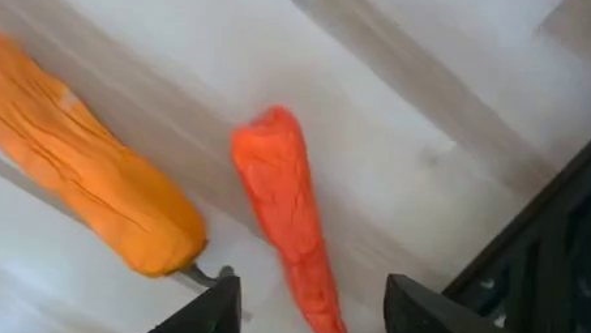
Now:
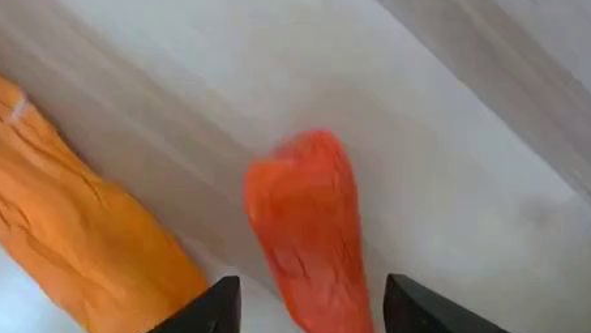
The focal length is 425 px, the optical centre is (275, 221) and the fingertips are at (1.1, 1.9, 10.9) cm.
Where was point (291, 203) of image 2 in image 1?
[264, 158]
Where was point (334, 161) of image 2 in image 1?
[291, 127]
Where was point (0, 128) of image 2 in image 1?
[57, 113]
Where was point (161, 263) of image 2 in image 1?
[173, 205]
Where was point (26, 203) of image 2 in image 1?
[77, 164]
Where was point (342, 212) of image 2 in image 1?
[298, 162]
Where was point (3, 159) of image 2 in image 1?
[62, 134]
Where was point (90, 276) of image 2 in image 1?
[124, 213]
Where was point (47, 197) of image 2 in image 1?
[92, 160]
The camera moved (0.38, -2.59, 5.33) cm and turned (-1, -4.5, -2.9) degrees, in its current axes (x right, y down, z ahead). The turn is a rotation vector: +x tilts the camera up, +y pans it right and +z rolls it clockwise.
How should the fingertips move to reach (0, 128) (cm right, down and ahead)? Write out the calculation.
Match in image 1: (57, 113)
Lens distortion: small
Without the rotation = (57, 113) rotated by (1, 4.5, 2.9) degrees = (102, 99)
Parallax in x = 102 - 0 = 102 px
Pixels from centre = 102 - 275 = -173 px
Depth = (focal length * move right - pixels from centre * move ahead) / parallax = (425 * 0.38 - (-173) * 5.33) / 102 = (161.5 - (-922.09)) / 102 = 1083.59 / 102 = 10.6 cm
Right of the camera = (x - centre x) * depth / focal length = (0 - 275) * 10.6 / 425 = -6.9 cm
Down from the camera = (y - centre y) * depth / focal length = (128 - 221) * 10.6 / 425 = -2.3 cm
Offset = (right, down, depth) - fingertips = (-6.9, -2.3, 10.6) - (1.1, 1.9, 10.9) = (-8.0, -4.2, -0.3) cm
Would the fingertips close on that exact spot? no
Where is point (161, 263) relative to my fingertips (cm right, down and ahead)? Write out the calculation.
Match in image 1: (173, 205)
Lens distortion: small
Without the rotation = (173, 205) rotated by (1, 4.5, 2.9) degrees = (209, 194)
Parallax in y = 194 - 263 = -69 px
Pixels from centre = 194 - 221 = -27 px
Depth = (focal length * move down - pixels from centre * move ahead) / parallax = (425 * (-2.59) - (-27) * 5.33) / (-69) = (-1100.75 - (-143.91)) / (-69) = -956.84 / (-69) = 13.9 cm
Right of the camera = (x - centre x) * depth / focal length = (161 - 275) * 13.9 / 425 = -3.7 cm
Down from the camera = (y - centre y) * depth / focal length = (263 - 221) * 13.9 / 425 = 1.4 cm
Offset = (right, down, depth) - fingertips = (-3.7, 1.4, 13.9) - (1.1, 1.9, 10.9) = (-4.8, -0.5, 3.0) cm
Would the fingertips close on that exact spot? no
